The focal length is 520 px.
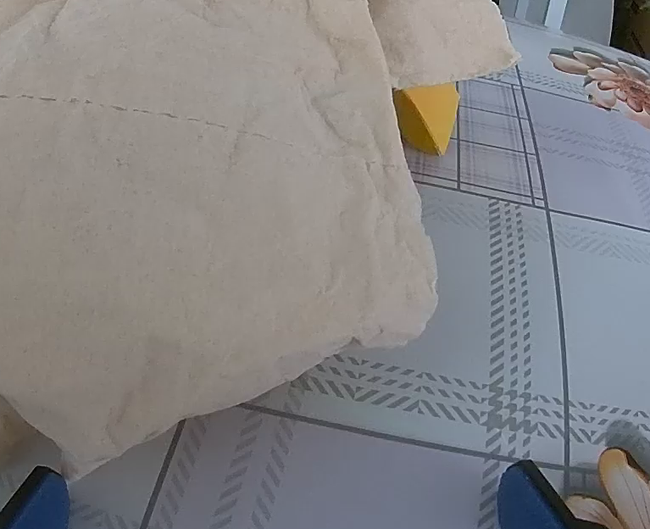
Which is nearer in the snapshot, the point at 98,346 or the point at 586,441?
the point at 98,346

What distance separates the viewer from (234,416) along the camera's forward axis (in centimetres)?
13.1

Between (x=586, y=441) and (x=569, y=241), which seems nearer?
(x=586, y=441)

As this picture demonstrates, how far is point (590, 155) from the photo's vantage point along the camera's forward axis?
0.715ft

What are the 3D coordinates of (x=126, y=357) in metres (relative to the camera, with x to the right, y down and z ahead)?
(-0.039, 0.018, 0.096)

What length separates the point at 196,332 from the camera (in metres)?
0.099

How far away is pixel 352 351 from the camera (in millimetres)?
146

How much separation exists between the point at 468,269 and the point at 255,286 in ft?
0.298

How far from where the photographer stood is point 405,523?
0.370 ft

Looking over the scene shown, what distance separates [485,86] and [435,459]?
0.661 feet

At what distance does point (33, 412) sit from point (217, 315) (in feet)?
0.146

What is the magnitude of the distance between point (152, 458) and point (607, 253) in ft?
0.558

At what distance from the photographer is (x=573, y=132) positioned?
23.0cm

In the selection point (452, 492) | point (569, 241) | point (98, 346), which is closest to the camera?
point (98, 346)

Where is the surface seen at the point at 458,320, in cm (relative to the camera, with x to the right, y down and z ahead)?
(4.1, 1.7, 15.4)

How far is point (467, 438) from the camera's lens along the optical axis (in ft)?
0.422

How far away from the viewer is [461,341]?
0.150 m

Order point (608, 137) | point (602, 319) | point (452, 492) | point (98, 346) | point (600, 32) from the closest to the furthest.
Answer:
point (98, 346), point (452, 492), point (602, 319), point (608, 137), point (600, 32)

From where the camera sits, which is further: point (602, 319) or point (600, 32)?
point (600, 32)

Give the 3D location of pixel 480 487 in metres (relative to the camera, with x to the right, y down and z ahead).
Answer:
(0.041, 0.056, 0.119)

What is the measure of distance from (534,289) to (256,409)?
0.323 ft

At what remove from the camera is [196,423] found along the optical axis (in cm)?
12.9

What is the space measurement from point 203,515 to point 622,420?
0.121 m
